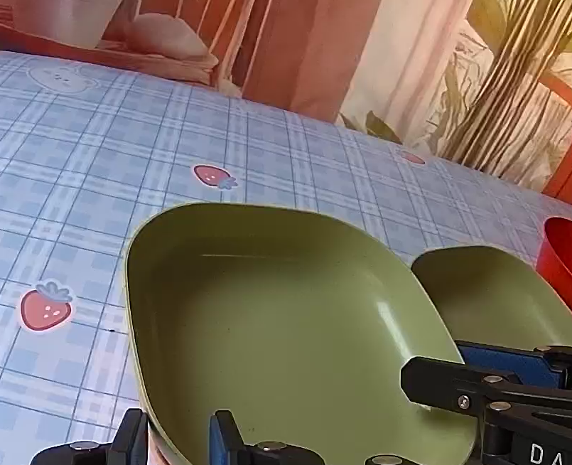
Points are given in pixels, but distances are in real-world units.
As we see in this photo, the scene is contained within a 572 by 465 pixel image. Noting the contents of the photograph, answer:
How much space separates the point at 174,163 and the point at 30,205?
0.10m

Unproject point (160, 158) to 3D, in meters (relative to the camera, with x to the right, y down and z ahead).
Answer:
(-0.081, -0.049, 0.344)

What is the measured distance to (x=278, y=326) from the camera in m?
0.23

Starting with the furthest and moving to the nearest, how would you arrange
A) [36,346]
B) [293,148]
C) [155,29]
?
[155,29] > [293,148] > [36,346]

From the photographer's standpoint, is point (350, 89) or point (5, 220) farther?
point (350, 89)

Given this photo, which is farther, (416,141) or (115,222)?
(416,141)

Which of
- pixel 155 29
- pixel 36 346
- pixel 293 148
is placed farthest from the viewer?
pixel 155 29

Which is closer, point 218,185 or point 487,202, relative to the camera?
point 218,185

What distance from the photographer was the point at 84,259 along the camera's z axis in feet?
0.83

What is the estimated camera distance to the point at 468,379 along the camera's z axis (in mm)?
186

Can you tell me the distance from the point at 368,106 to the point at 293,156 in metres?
0.21

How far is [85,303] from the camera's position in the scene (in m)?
0.23

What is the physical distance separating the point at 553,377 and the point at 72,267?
0.23 meters

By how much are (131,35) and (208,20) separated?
0.08m

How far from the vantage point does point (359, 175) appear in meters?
0.42

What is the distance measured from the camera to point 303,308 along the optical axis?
0.24 m

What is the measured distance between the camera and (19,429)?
6.90 inches

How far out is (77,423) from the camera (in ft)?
0.61

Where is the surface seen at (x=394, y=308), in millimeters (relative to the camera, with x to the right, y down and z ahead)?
(51, 34, 245)

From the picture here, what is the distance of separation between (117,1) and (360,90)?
0.894ft

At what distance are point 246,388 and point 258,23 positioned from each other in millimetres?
426

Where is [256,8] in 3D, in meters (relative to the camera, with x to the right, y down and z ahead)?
(-0.022, -0.229, 0.513)

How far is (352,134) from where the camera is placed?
48.3 centimetres
